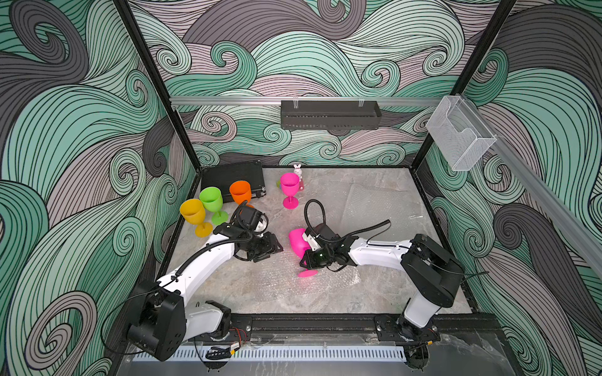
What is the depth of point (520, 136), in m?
0.690
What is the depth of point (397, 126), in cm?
108.8
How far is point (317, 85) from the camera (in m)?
0.938
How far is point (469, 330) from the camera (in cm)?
74.4
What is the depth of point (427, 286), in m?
0.465
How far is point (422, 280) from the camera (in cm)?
46.5
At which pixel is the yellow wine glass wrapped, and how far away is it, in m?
(192, 210), 0.861 m
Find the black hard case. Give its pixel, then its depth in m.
(217, 176), 1.262 m
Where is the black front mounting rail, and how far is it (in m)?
(483, 324), 0.744 m
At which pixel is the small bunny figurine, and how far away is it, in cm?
(297, 169), 112.0 cm
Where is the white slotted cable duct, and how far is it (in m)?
(245, 354), 0.707 m
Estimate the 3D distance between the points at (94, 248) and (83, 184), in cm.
18.5
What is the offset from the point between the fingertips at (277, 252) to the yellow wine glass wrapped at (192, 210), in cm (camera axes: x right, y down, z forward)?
-32.1, -14.7, 4.1
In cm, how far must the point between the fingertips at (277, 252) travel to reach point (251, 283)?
15.8
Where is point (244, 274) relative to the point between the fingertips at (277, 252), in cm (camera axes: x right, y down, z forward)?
-12.9, 10.0, 4.7
